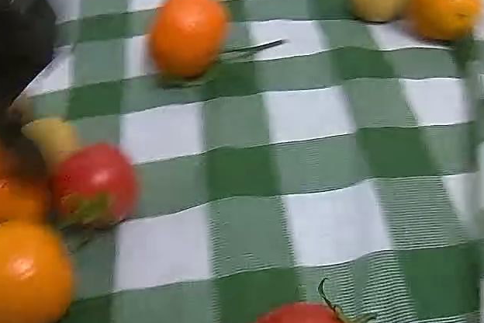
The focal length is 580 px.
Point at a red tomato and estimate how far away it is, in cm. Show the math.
Pixel: (93, 183)
Opposite edges: (82, 148), (108, 226)
Size in pixels = sqrt((108 - 82)^2 + (226 - 148)^2) = 82 px
Actual size: about 2.5 cm
Distance from the camera = focal length * actual size / size in pixels = 580 * 2.5 / 82 = 17.7 cm
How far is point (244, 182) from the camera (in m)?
0.179
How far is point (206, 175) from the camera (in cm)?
18.2
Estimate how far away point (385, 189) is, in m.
0.173
